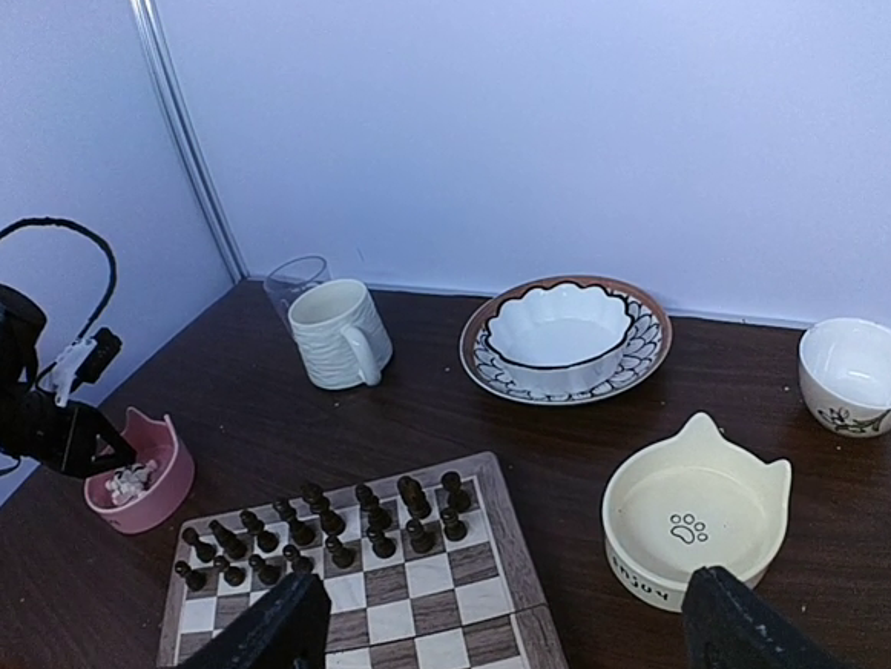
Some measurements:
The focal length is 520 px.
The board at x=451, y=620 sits 29.1 cm from the camera.
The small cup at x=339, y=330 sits 50.6 cm from the camera.
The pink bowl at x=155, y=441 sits 48.0 cm from the camera.
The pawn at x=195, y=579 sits 32.0 cm from the camera.
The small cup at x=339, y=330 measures 9.0 cm across.
